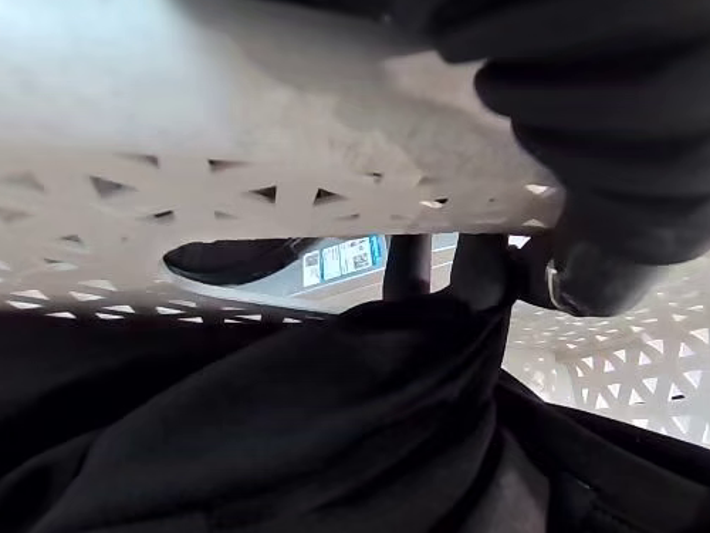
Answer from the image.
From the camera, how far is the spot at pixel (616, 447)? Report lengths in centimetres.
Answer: The depth is 8.9 cm.
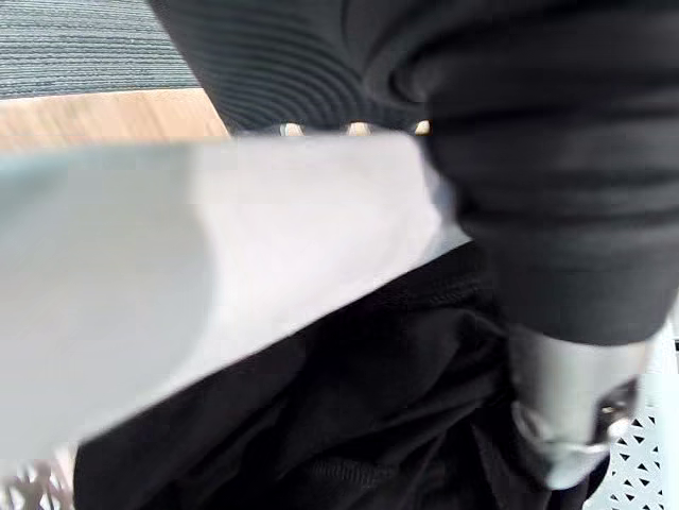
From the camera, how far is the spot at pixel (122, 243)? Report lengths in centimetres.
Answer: The depth is 4.0 cm.
